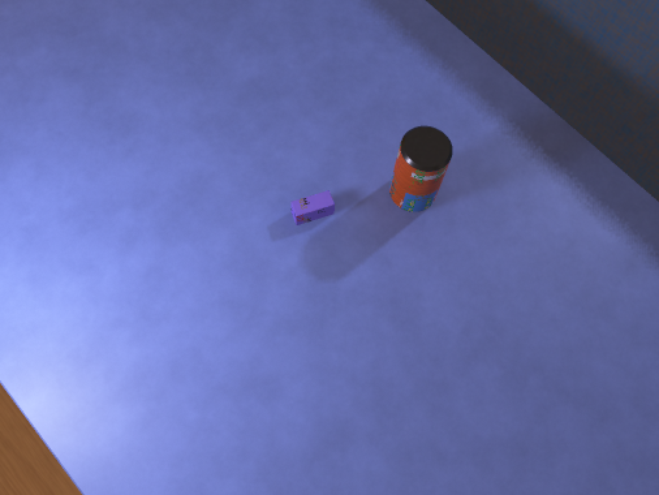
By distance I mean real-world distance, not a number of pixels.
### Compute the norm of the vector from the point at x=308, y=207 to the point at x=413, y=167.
155 millimetres

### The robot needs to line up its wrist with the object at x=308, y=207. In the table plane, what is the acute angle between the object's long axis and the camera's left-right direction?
20 deg

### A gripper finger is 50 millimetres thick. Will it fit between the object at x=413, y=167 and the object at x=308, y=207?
Yes

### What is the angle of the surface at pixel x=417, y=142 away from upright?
90 deg

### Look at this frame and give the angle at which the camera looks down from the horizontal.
67 deg

